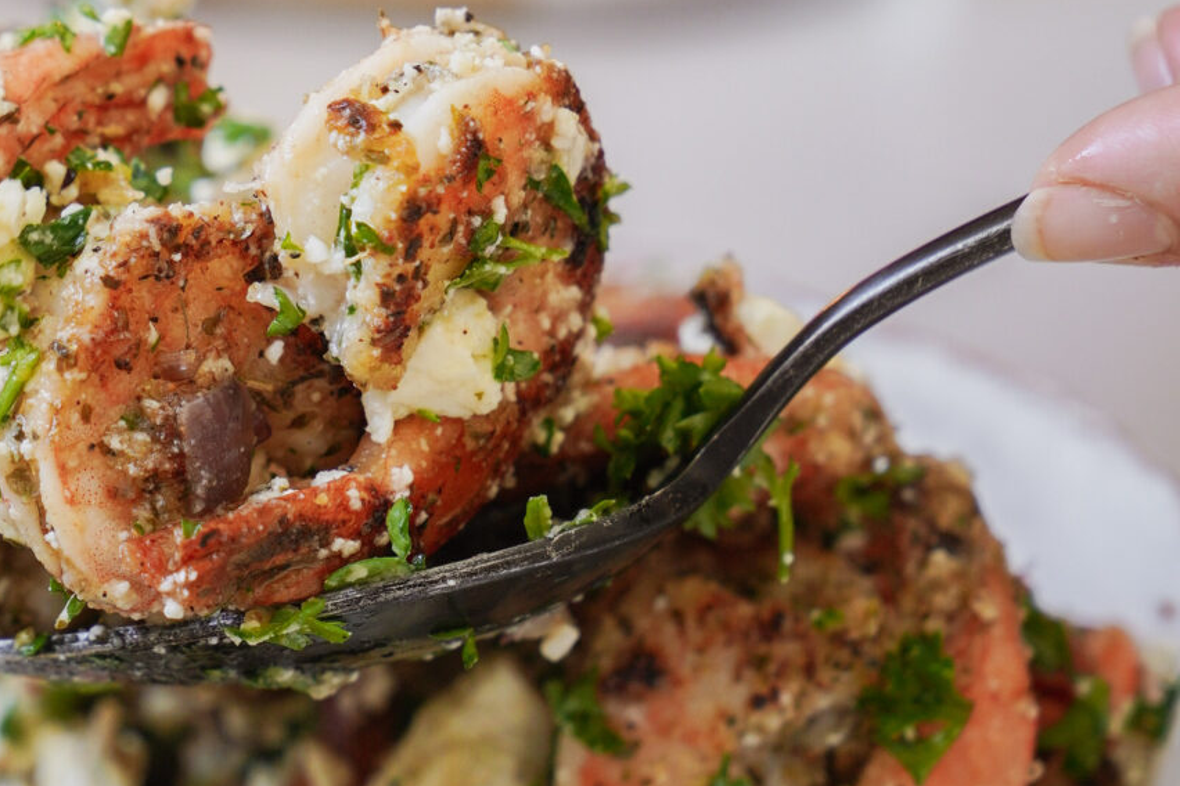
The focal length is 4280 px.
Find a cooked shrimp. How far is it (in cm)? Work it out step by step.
Location: (302, 341)
Endpoints: (33, 550), (589, 126)
Span in the image = sqrt((589 - 33)^2 + (550 - 126)^2) = 699 px
Real span ≈ 6.1 cm
Depth = focal length * real span / span in the image = 4280 * 6.1 / 699 = 37.4 cm
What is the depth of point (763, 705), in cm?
39.9
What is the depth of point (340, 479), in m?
0.376
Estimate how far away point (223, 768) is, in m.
0.430
